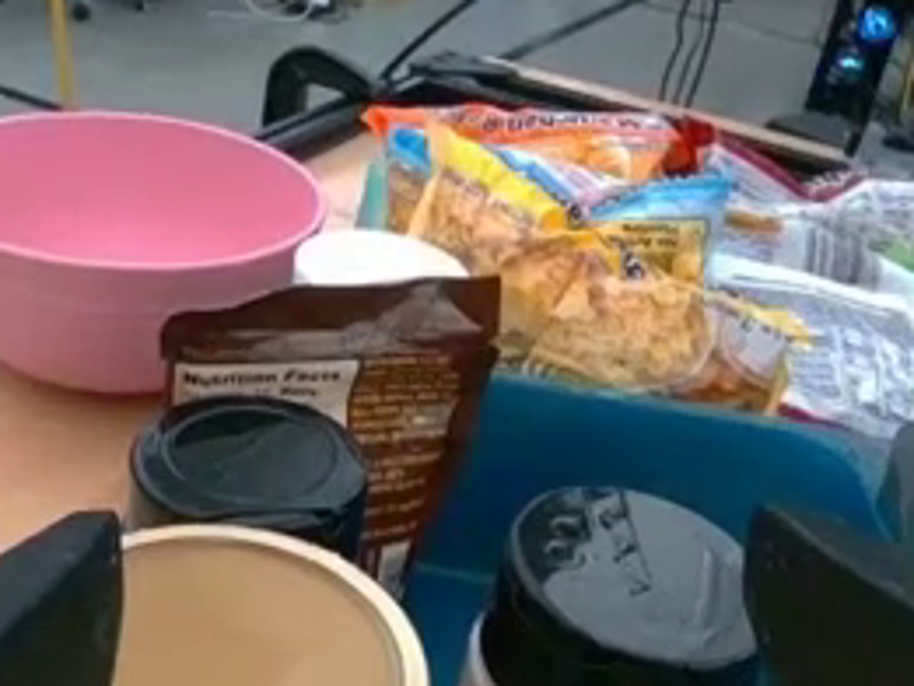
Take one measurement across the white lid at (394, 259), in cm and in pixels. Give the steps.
Actual span ≈ 4.1 cm
Endpoints: (295, 259), (449, 259)
Apparent span = 449 − 295 = 154 px
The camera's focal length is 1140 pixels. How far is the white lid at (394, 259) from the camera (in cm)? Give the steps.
Distance = focal length × actual span / apparent span = 1140 × 4.1 / 154 = 30.4 cm
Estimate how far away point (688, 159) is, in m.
0.431
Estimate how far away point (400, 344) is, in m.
0.251
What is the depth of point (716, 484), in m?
0.328
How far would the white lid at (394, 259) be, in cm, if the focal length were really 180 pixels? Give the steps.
Distance = focal length × actual span / apparent span = 180 × 4.1 / 154 = 4.8 cm
